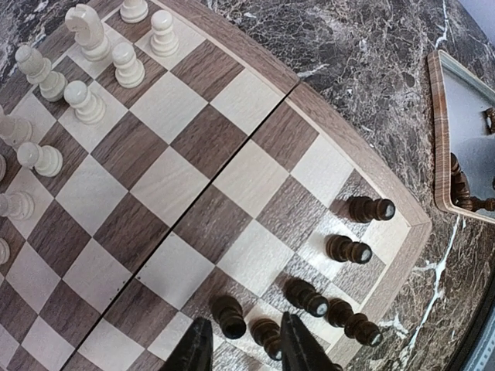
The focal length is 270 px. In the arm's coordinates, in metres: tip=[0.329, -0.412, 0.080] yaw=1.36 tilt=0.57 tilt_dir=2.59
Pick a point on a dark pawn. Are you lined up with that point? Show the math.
Dark pawn: at (226, 308)
Going straight down, the gripper lands at: (239, 314)
Offset right in the picture ≈ -0.005 m
Offset up in the picture ≈ 0.000 m
Picture right, in the arm's axes = (cos(yaw), sin(yaw)) = (cos(1.36), sin(1.36)) = (0.209, 0.978)
Picture up, in the arm's axes = (-sin(yaw), cos(yaw)) = (-0.978, 0.209)
Move = offset right * picture right + offset up * picture up = -0.005 * (0.209, 0.978) + 0.000 * (-0.978, 0.209) = (-0.001, -0.005) m
Target = tip + move = (0.329, -0.412) + (-0.001, -0.005) = (0.328, -0.417) m
Distance to move = sqrt((-0.001)^2 + (-0.005)^2) = 0.005 m
Lined up (within 0.02 m)? 0.005 < 0.02, so yes
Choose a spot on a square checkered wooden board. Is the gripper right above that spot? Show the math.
Square checkered wooden board: at (213, 178)
Going straight down, the gripper lands at: (239, 314)
Offset right in the picture ≈ -0.008 m
Offset up in the picture ≈ 0.063 m
Picture right, in the arm's axes = (cos(yaw), sin(yaw)) = (cos(1.36), sin(1.36)) = (0.209, 0.978)
Picture up, in the arm's axes = (-sin(yaw), cos(yaw)) = (-0.978, 0.209)
Move = offset right * picture right + offset up * picture up = -0.008 * (0.209, 0.978) + 0.063 * (-0.978, 0.209) = (-0.063, 0.005) m
Target = tip + move = (0.329, -0.412) + (-0.063, 0.005) = (0.266, -0.407) m
Distance to move = sqrt((-0.063)^2 + 0.005^2) = 0.063 m
Lined up (within 0.02 m)? 0.063 >= 0.02, so no
